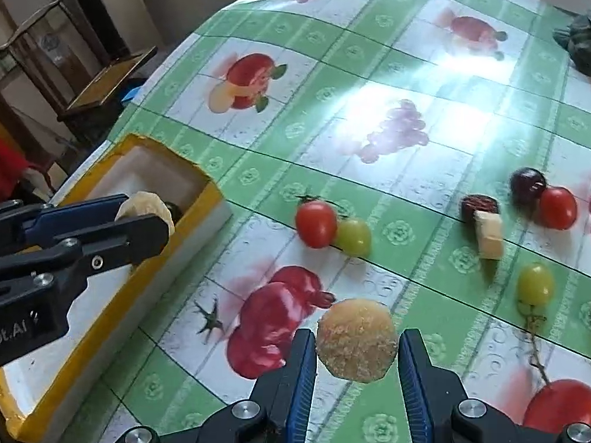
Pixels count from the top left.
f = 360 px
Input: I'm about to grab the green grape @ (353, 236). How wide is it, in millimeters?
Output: About 25 millimeters.
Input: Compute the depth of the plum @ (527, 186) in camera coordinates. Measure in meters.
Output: Approximately 0.243 meters.
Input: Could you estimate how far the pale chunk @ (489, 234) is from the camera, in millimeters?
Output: Somewhere near 218 millimeters.
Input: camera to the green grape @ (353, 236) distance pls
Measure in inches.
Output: About 9.7 inches from the camera.
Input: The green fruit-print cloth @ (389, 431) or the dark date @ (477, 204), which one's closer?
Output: Going with the green fruit-print cloth.
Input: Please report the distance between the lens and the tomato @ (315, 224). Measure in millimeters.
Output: I'd estimate 248 millimeters.
